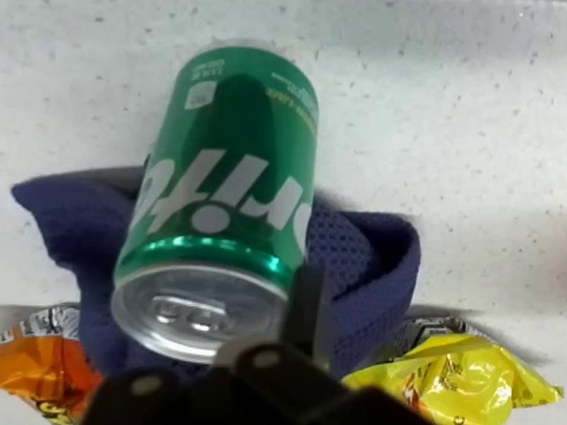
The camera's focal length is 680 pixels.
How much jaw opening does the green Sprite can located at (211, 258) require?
It's about 5.4 centimetres across.
